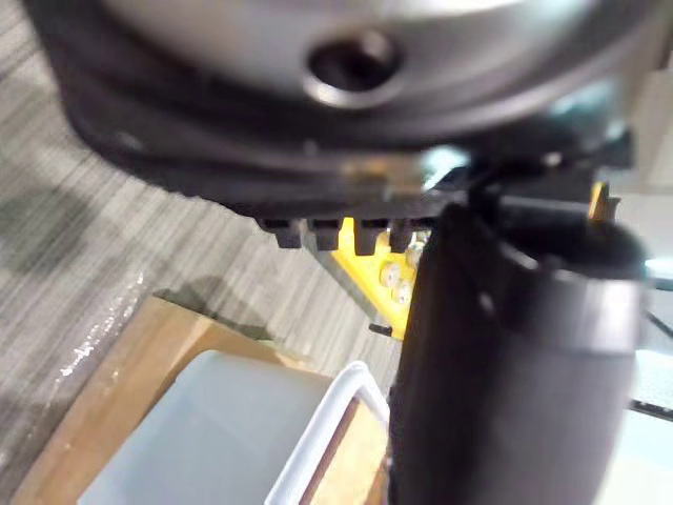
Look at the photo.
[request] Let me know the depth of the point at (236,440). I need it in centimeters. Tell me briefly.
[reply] The estimated depth of the point at (236,440) from the camera is 39.0 centimeters.
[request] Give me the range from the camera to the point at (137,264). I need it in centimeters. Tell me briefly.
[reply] The camera sees the point at (137,264) at a depth of 63.5 centimeters.
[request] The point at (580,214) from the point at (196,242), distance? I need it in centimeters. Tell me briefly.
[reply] The distance from the point at (580,214) to the point at (196,242) is 78.1 centimeters.
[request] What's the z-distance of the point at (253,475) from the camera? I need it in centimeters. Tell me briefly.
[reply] The depth of the point at (253,475) is 34.7 centimeters.
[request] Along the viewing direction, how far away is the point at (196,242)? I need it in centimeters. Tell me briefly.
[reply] The estimated depth of the point at (196,242) from the camera is 72.5 centimeters.
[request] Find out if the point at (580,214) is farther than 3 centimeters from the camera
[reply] Yep.
